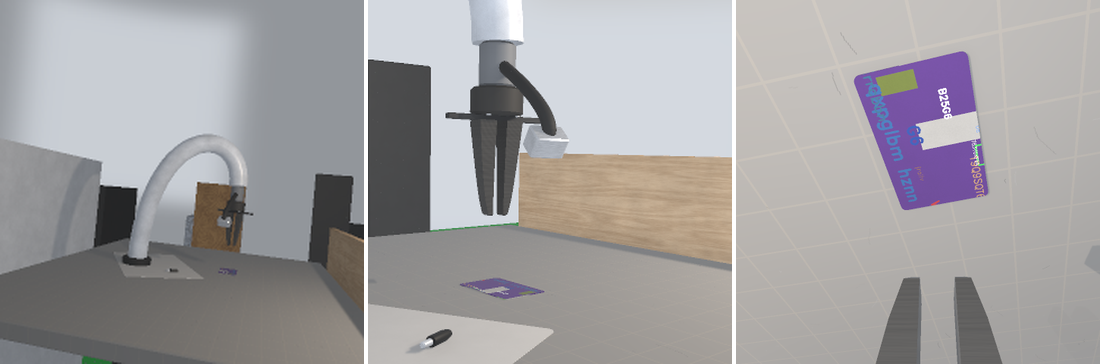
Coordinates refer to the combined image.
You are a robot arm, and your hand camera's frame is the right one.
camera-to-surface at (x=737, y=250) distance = 0.224 m
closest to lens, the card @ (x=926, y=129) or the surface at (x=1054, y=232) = The card @ (x=926, y=129)
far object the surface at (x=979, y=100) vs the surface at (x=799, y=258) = The surface at (x=799, y=258)
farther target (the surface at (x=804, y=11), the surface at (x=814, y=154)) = The surface at (x=814, y=154)
